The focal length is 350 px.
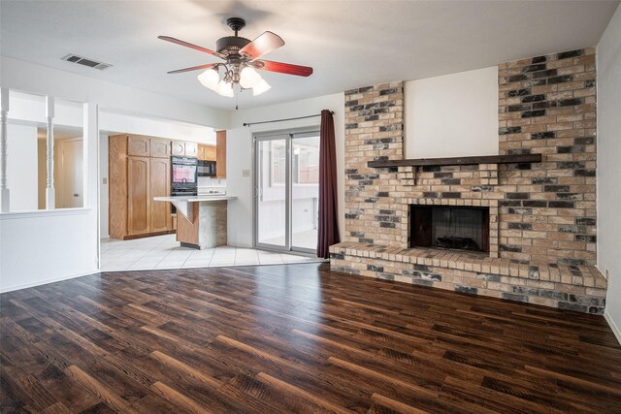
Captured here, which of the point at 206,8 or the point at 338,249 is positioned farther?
the point at 338,249

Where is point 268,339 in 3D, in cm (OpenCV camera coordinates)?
(-31, 97, 253)

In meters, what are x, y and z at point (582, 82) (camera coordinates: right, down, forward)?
(2.71, -1.24, 3.47)

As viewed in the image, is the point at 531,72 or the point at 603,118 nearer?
the point at 603,118

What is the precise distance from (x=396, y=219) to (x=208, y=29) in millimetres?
3094

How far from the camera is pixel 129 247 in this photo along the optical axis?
6.37 metres

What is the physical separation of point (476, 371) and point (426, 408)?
0.54 metres

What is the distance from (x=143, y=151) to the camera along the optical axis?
739cm

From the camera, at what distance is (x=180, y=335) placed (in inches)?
103

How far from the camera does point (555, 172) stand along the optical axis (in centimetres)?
360

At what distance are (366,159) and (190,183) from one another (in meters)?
5.08

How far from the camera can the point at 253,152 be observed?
6266 mm

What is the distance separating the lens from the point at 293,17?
2.85 meters

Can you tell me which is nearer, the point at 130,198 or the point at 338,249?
the point at 338,249

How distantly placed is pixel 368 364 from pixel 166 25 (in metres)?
3.11

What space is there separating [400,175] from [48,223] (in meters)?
4.28

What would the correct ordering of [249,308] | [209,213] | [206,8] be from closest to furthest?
[206,8] → [249,308] → [209,213]

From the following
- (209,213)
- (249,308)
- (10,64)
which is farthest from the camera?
(209,213)

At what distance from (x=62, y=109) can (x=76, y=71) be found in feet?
7.92

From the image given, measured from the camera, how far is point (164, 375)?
2059 mm

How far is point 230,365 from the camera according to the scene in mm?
2180

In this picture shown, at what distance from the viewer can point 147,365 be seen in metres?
2.18

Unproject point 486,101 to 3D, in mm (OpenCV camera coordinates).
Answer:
(2040, -1225, 4039)
